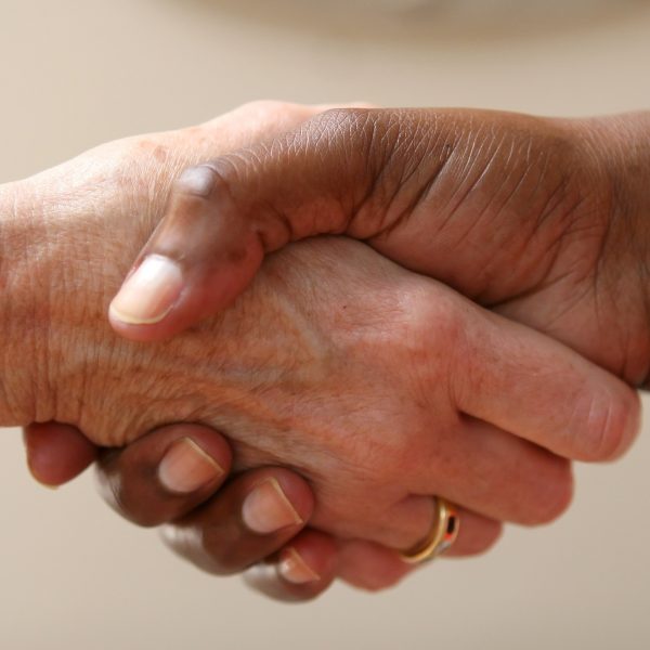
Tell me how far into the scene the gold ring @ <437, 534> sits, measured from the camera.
The gold ring @ <437, 534> lies at roughly 33.6 cm from the camera.
